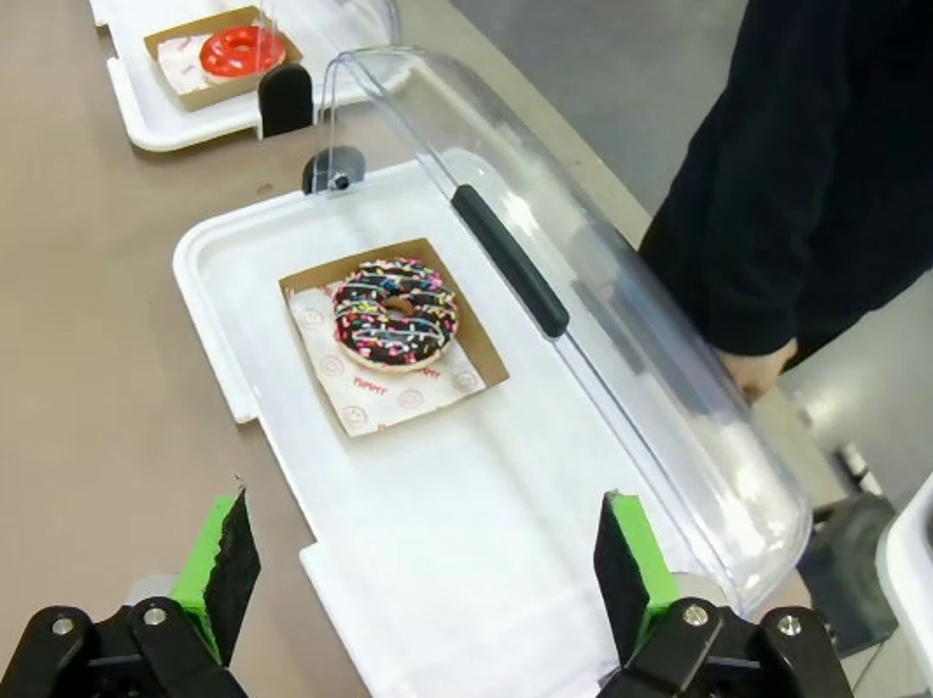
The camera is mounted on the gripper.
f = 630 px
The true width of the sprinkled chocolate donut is 91 millimetres.
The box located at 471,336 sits 476 millimetres from the camera.
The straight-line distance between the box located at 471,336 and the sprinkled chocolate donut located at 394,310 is 62 millimetres.
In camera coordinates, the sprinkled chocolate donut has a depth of 467 millimetres.
